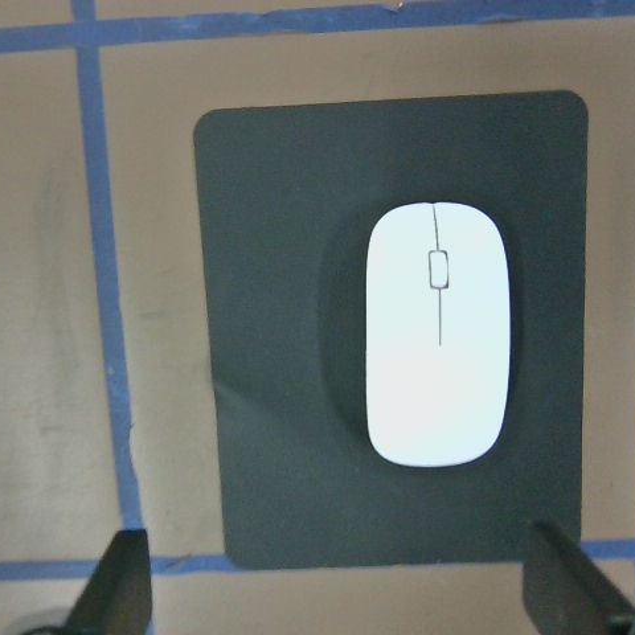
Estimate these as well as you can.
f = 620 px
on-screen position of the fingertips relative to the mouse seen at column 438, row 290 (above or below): below
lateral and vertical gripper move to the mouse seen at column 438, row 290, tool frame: right: 0.05 m; up: 0.06 m
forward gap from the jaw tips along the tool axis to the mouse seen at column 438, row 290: 0.09 m
